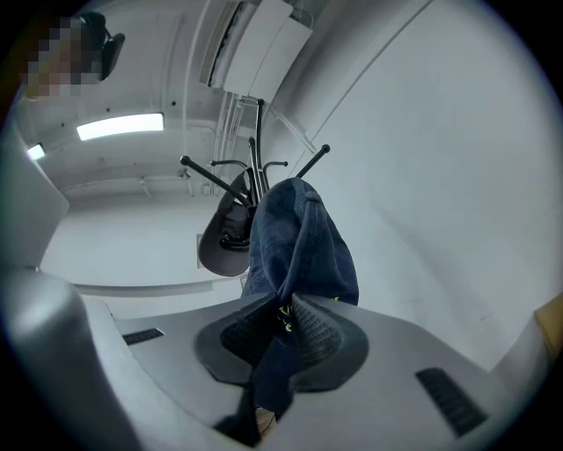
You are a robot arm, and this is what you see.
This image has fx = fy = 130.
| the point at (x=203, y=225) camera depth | 7.0 ft |
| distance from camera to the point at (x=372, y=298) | 1.9 ft |
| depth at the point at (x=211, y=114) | 4.4 ft |
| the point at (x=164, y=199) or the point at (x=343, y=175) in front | the point at (x=343, y=175) |
